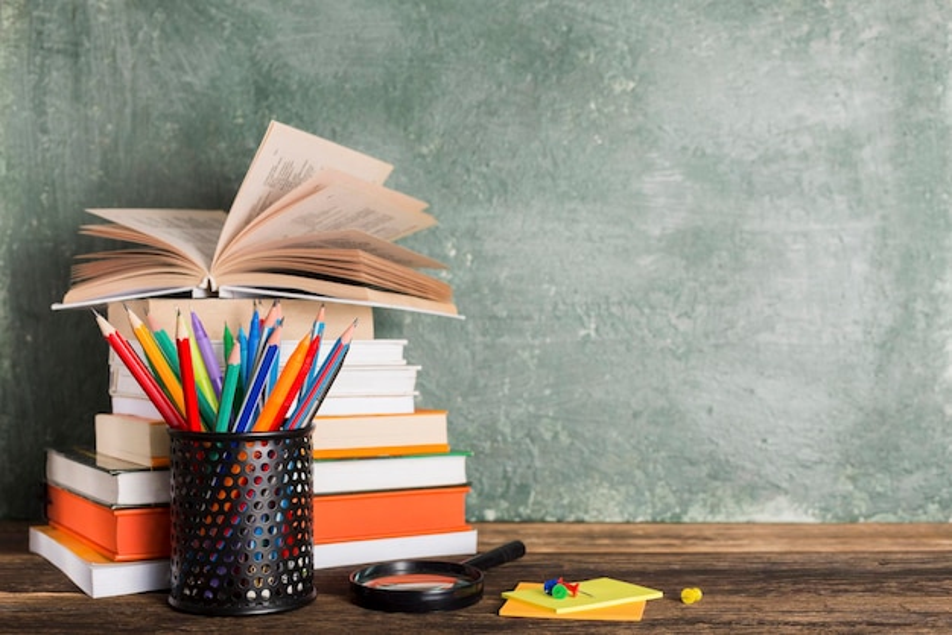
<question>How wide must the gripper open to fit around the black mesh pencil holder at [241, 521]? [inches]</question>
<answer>2.9 in.</answer>
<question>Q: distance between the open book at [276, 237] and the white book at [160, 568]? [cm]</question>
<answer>21.8 cm.</answer>
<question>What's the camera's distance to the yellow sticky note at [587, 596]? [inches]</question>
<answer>36.5 in.</answer>
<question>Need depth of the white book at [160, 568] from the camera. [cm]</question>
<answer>94.2 cm.</answer>
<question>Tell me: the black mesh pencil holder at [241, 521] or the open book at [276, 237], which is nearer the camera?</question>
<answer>The black mesh pencil holder.</answer>
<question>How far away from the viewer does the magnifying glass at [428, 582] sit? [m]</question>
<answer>0.943 m.</answer>
